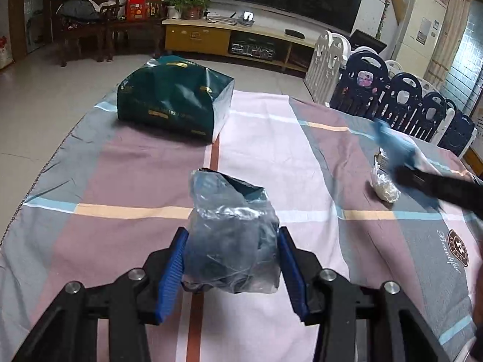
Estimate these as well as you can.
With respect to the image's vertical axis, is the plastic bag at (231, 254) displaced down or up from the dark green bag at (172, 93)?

Down.

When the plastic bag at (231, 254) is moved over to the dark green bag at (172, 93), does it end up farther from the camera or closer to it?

Farther.

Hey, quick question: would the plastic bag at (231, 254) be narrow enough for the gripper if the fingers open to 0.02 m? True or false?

False.

